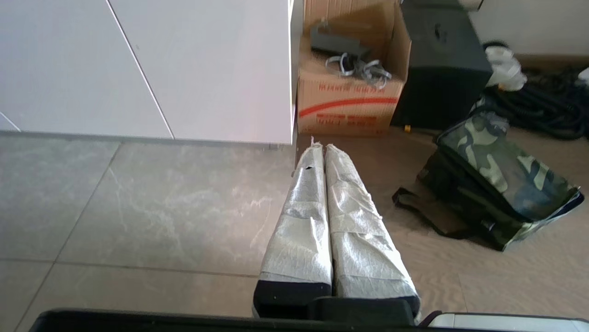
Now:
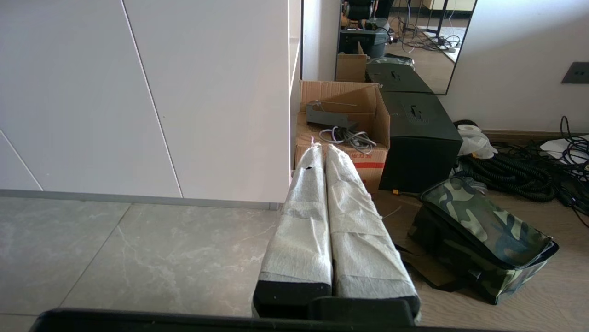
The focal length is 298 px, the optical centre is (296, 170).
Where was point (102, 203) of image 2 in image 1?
[90, 142]
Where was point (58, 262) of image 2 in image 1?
[52, 206]
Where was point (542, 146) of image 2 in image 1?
[580, 74]
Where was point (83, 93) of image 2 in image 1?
[30, 16]
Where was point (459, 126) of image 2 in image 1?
[487, 49]
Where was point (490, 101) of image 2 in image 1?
[531, 17]
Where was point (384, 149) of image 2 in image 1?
[400, 82]
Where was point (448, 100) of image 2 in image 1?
[479, 17]
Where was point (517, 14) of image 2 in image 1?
out of view
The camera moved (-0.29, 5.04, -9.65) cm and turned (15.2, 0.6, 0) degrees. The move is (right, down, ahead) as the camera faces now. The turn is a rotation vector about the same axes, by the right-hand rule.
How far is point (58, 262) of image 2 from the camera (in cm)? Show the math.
Match in image 1: (52, 206)
Lens distortion: small
Corrected for the turn = (52, 206) rotated by (-15.2, -0.6, 0) degrees = (29, 292)
Shift in y = 292 - 262 = 30 px
Pixels from centre = 292 - 170 = 122 px
Depth = (focal length * move down - pixels from centre * move ahead) / shift = (298 * 5.04 - 122 * (-9.65)) / 30 = (1501.92 - (-1177.3)) / 30 = 2679.22 / 30 = 89.3 cm
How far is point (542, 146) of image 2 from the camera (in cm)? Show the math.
Match in image 1: (580, 74)
Lens distortion: small
Corrected for the turn = (580, 74) rotated by (-15.2, -0.6, 0) degrees = (561, 157)
Shift in x = 561 - 542 = 19 px
Pixels from centre = 561 - 296 = 265 px
Depth = (focal length * move right - pixels from centre * move ahead) / shift = (298 * (-0.29) - 265 * (-9.65)) / 19 = (-86.42 - (-2557.25)) / 19 = 2470.83 / 19 = 130.0 cm
